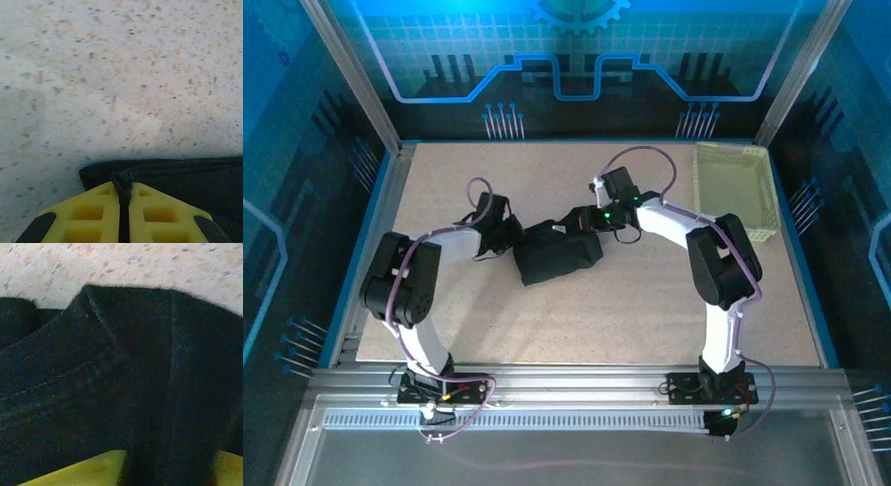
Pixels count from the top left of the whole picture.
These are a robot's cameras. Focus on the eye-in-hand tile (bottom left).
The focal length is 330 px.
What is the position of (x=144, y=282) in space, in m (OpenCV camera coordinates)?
(0.011, -0.040, 0.158)

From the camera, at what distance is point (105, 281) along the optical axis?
17.0 centimetres

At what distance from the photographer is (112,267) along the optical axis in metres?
0.168

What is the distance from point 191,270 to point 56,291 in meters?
0.079

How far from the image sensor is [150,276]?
157mm

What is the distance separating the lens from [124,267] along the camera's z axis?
16.4 cm

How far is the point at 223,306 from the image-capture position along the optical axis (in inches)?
5.42

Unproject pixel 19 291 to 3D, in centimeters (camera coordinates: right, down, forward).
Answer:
(-6.0, -4.3, 20.1)

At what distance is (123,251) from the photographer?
0.165m

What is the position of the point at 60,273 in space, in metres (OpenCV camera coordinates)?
(-0.034, -0.050, 0.185)

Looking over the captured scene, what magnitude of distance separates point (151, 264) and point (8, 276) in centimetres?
9.6

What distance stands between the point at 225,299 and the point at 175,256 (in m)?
0.032

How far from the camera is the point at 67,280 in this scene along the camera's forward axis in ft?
0.599

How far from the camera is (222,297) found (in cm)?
13.9

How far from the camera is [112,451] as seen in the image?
9.0cm
